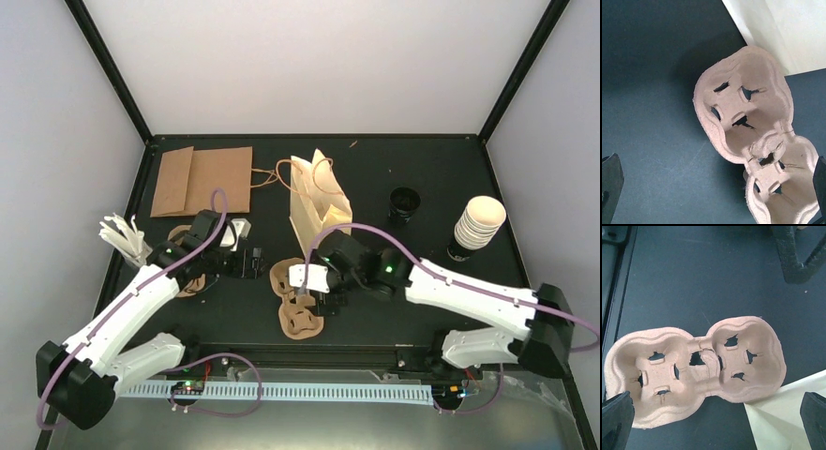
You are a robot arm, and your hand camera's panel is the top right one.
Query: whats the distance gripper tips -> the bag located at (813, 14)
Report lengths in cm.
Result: 16 centimetres
